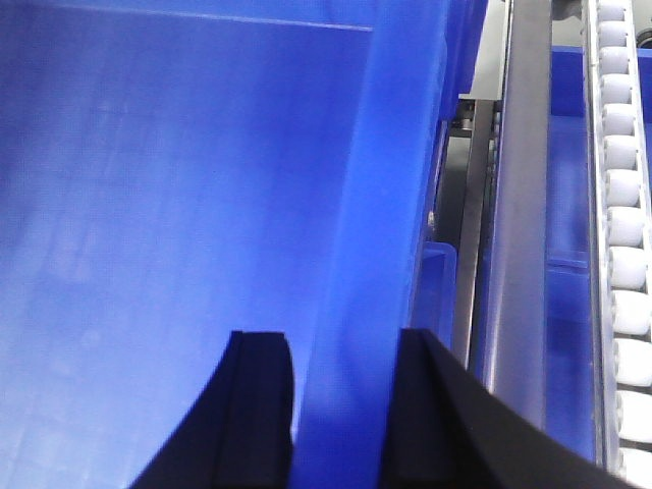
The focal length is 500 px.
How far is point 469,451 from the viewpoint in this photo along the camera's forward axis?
0.07 meters

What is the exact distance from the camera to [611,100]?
16.96 inches

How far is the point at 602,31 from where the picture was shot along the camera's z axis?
463 millimetres

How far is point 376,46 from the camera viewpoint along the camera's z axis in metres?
0.15

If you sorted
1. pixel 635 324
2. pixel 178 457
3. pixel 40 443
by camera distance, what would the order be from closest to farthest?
pixel 178 457
pixel 40 443
pixel 635 324

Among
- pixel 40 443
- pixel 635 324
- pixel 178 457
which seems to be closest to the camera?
pixel 178 457

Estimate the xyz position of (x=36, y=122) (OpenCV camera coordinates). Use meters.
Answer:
(-0.178, -0.065, 0.313)

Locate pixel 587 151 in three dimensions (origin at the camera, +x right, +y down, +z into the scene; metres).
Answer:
(0.213, -0.063, 0.413)

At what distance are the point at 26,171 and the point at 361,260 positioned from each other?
0.869ft

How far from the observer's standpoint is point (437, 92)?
5.66 inches

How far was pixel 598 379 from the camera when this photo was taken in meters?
0.32

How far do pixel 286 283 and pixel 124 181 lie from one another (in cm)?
11.4

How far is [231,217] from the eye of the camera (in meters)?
0.28

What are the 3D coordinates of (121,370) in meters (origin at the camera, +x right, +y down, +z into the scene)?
(-0.104, 0.073, 0.260)

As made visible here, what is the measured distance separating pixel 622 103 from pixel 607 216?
121mm

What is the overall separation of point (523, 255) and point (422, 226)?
206 millimetres

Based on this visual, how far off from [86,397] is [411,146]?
219mm

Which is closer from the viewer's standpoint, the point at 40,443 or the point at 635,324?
the point at 40,443

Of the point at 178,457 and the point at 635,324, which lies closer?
the point at 178,457

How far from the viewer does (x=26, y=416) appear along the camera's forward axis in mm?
260

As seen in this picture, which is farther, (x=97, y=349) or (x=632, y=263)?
(x=632, y=263)

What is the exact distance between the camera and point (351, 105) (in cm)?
29.2
